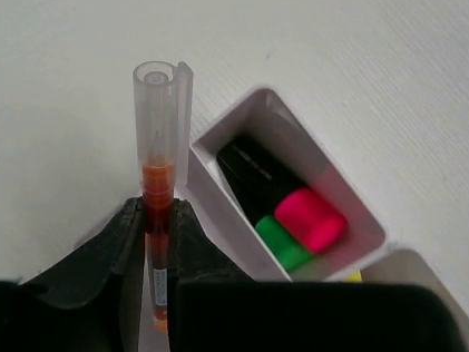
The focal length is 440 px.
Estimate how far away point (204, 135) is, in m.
0.229
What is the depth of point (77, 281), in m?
0.078
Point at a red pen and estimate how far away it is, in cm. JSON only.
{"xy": [162, 84], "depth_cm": 13.8}
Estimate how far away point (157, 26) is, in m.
0.355
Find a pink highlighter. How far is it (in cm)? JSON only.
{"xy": [318, 225], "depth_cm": 23.9}
